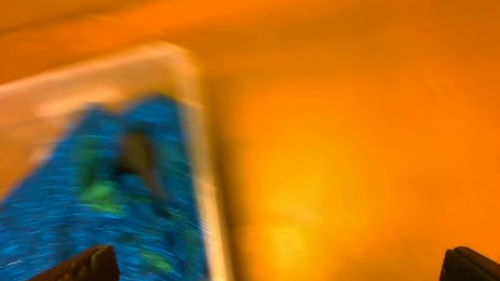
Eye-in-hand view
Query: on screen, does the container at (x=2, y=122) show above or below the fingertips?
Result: Above
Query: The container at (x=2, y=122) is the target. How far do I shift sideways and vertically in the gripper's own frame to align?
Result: Left 12.6 in; down 3.2 in
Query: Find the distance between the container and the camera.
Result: Around 15.7 in
